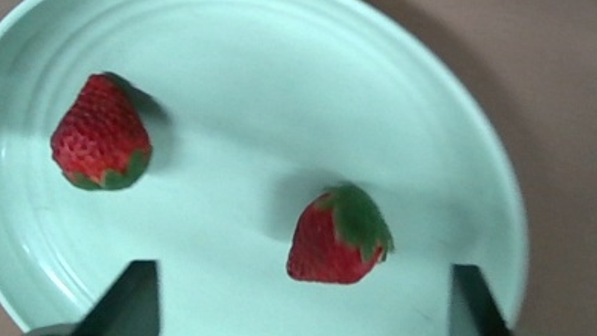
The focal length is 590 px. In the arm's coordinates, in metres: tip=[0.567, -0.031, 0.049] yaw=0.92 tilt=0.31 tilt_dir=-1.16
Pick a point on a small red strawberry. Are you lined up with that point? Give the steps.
Small red strawberry: pixel (342, 237)
Going straight down, the gripper lands at: (323, 246)
Gap right in the image ≈ 0.006 m
Gap up in the image ≈ 0.003 m
Image right, in the arm's axes = (cos(yaw), sin(yaw)) = (cos(0.92), sin(0.92)) = (0.606, 0.796)
Image up, in the arm's axes = (-sin(yaw), cos(yaw)) = (-0.796, 0.606)
Move = gap right × image right + gap up × image up = 0.006 × (0.606, 0.796) + 0.003 × (-0.796, 0.606) = (0.001, 0.007) m
Goal = tip + move = (0.567, -0.031) + (0.001, 0.007) = (0.568, -0.024) m
Distance to move = √(0.001² + 0.007²) = 0.007 m
Lined up (within 0.02 m)? 0.007 < 0.02, so yes
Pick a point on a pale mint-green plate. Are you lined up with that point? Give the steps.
Pale mint-green plate: pixel (287, 90)
Going straight down, the gripper lands at: (323, 246)
Gap right in the image ≈ -0.015 m
Gap up in the image ≈ 0.044 m
Image right, in the arm's axes = (cos(yaw), sin(yaw)) = (cos(0.92), sin(0.92)) = (0.606, 0.796)
Image up, in the arm's axes = (-sin(yaw), cos(yaw)) = (-0.796, 0.606)
Move = gap right × image right + gap up × image up = -0.015 × (0.606, 0.796) + 0.044 × (-0.796, 0.606) = (-0.044, 0.015) m
Goal = tip + move = (0.567, -0.031) + (-0.044, 0.015) = (0.523, -0.016) m
Distance to move = √((-0.044)² + 0.015²) = 0.046 m
Lined up (within 0.02 m)? 0.046 ≥ 0.02, so no
